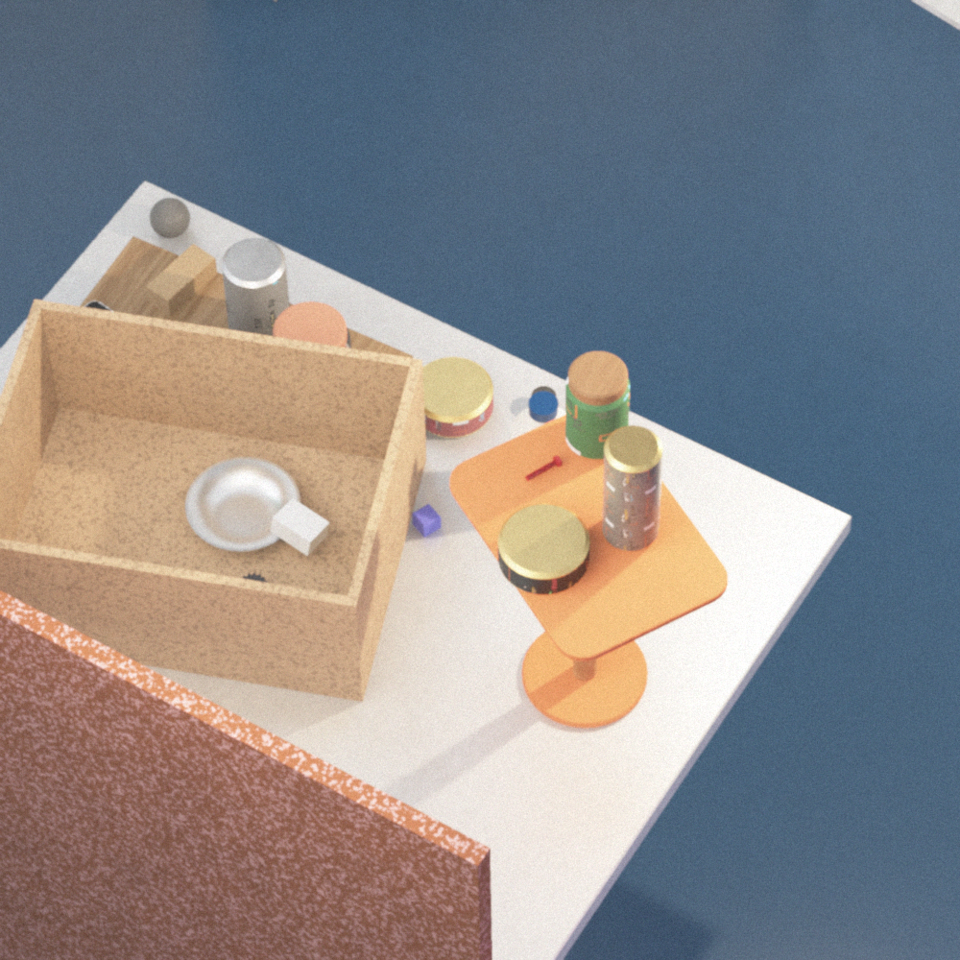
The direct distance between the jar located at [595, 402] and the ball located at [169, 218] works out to 0.7 metres.
